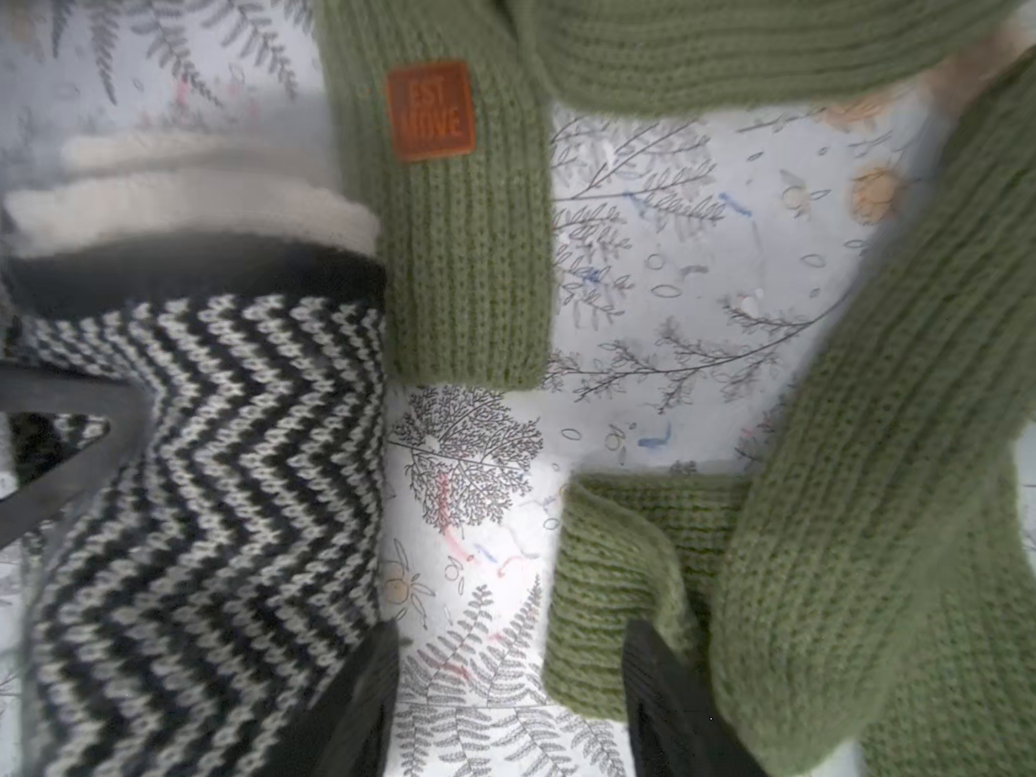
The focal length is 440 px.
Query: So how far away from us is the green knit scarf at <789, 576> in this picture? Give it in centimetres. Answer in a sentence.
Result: The green knit scarf at <789, 576> appears at a camera distance of 15 centimetres.
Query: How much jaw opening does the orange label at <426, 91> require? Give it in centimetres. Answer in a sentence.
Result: The orange label at <426, 91> measures 3 centimetres across.
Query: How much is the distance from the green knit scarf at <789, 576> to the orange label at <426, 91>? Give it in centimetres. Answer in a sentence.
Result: Between the green knit scarf at <789, 576> and the orange label at <426, 91>, the distance is 21 centimetres.
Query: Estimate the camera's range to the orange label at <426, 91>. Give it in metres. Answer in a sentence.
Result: The distance between the lens and the orange label at <426, 91> is 0.16 metres.
